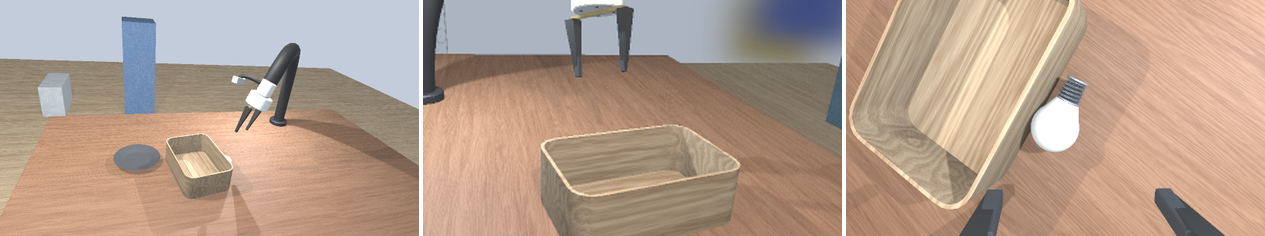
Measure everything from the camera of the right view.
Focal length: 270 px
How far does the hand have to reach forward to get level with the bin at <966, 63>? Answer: approximately 21.4 centimeters
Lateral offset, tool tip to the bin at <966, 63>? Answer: left: 11.8 centimeters
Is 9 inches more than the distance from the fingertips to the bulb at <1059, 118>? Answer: yep
